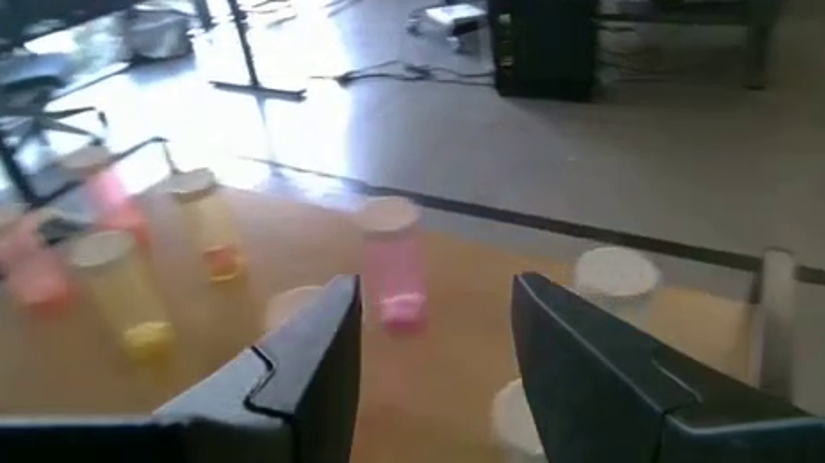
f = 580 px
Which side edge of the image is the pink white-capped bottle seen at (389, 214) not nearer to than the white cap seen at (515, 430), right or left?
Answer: Right.
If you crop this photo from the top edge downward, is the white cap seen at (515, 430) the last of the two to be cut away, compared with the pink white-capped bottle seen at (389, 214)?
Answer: Yes.
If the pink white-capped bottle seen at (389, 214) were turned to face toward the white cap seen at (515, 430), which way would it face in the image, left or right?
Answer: Right.
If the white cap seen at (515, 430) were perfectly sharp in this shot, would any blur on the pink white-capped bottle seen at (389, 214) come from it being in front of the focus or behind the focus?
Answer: Behind the focus.
